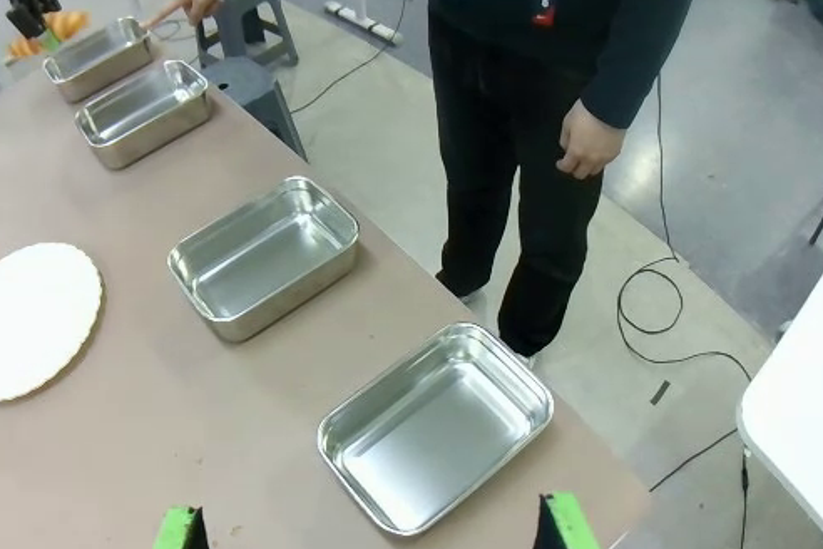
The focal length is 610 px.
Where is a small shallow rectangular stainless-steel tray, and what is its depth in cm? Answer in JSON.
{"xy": [452, 412], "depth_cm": 55.7}
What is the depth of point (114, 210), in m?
0.74
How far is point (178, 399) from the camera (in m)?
0.59
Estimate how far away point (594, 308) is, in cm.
161.6
